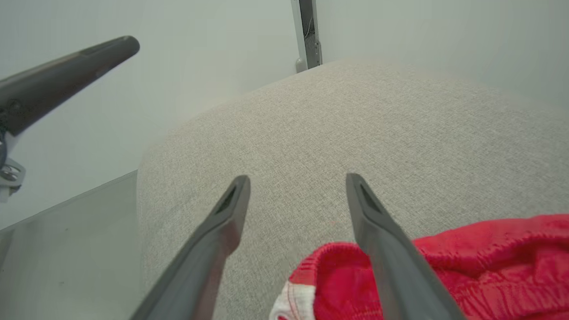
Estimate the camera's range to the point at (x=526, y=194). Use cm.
17.7 cm.
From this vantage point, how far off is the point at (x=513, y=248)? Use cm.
12.0 cm.
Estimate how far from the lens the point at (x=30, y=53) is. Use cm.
54.2 cm.
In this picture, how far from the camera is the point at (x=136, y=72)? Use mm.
671 mm.
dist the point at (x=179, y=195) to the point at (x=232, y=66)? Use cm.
61.8 cm.
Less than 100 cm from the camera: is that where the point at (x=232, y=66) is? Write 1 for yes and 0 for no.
1
